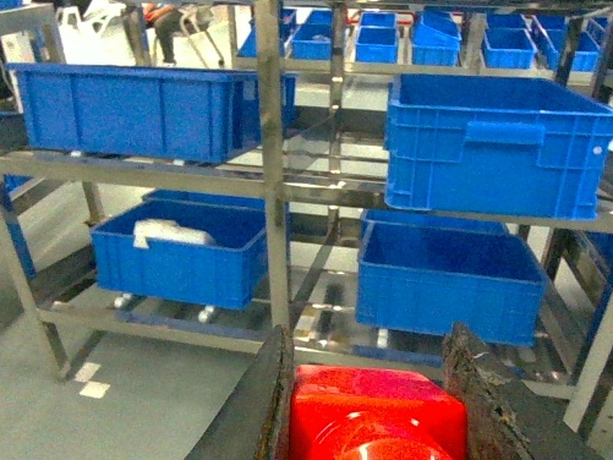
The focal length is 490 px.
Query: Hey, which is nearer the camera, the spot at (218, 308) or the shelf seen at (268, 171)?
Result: the shelf seen at (268, 171)
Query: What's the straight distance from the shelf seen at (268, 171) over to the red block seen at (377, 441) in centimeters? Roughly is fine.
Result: 86 centimeters
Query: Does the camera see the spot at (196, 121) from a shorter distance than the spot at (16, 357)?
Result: yes
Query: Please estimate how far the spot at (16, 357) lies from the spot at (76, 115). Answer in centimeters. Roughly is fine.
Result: 85 centimeters
